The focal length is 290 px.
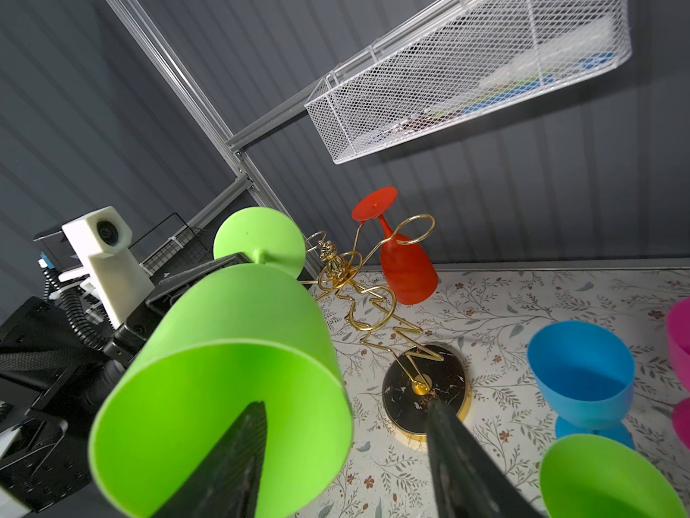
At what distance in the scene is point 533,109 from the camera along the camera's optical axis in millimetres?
431

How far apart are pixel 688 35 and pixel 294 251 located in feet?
1.585

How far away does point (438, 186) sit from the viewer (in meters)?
0.605

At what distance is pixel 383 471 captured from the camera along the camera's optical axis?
0.468m

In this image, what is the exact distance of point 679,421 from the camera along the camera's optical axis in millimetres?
335

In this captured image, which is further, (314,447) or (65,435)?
(65,435)

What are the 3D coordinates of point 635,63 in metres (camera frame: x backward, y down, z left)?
(-0.347, -0.223, -0.356)

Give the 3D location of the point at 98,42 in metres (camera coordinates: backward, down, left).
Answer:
(-0.633, -0.449, 0.545)

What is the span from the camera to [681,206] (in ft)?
1.387

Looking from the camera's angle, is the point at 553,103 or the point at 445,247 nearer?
the point at 553,103

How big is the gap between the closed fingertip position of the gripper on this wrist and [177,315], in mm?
64

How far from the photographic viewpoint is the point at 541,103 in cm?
42.1

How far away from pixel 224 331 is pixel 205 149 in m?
0.852

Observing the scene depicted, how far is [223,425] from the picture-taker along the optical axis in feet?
0.446

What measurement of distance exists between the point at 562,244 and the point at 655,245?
0.407ft

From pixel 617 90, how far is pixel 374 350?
1.850ft

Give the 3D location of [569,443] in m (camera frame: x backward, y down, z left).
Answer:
(-0.250, 0.147, -0.192)

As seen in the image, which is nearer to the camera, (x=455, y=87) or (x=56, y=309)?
(x=56, y=309)

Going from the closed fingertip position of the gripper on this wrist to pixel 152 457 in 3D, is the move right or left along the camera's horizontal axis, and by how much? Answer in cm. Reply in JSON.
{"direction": "left", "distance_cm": 6.9}

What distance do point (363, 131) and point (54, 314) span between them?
407 mm

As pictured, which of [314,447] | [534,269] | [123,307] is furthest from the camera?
[534,269]

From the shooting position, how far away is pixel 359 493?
18.25 inches

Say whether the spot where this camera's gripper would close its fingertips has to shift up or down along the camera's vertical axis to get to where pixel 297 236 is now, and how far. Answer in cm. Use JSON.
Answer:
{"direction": "up", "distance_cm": 6.6}

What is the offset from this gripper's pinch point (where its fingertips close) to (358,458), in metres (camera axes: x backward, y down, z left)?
(-0.408, 0.270, -0.023)

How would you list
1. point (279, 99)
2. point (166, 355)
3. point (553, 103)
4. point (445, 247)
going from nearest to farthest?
point (166, 355)
point (553, 103)
point (279, 99)
point (445, 247)

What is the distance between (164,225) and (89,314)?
55.7 cm

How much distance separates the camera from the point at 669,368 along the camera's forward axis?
37.3 cm
